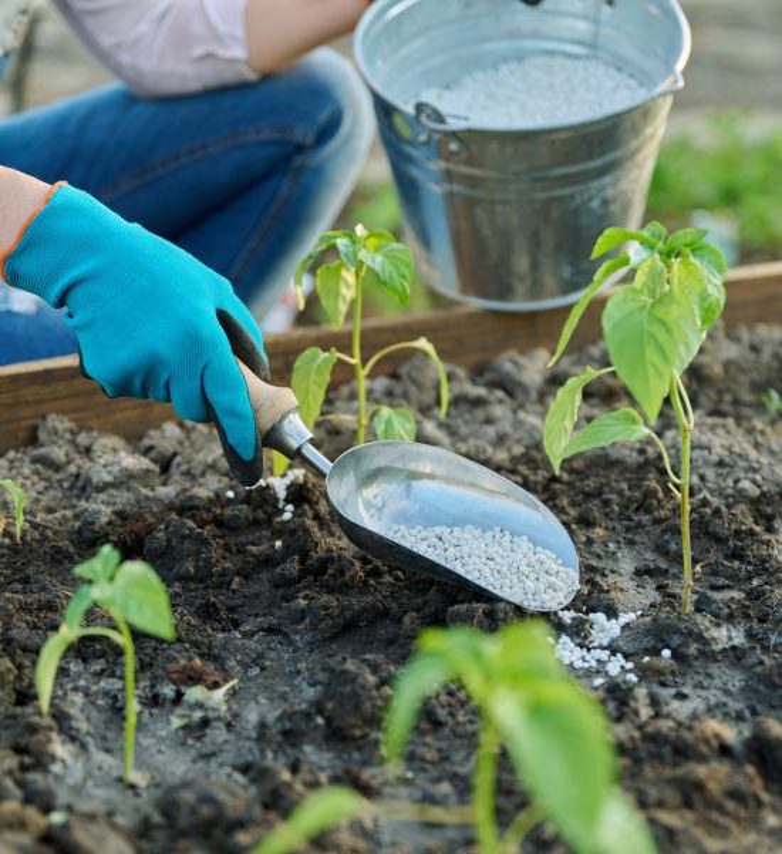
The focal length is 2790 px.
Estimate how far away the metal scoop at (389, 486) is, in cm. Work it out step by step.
Endpoints: (260, 439), (580, 575)
Actual span: about 22.8 cm
Apparent span = sqrt((580 - 260)^2 + (575 - 439)^2) = 348 px
Distance = focal length * actual span / apparent span = 2790 * 22.8 / 348 = 182.8 cm
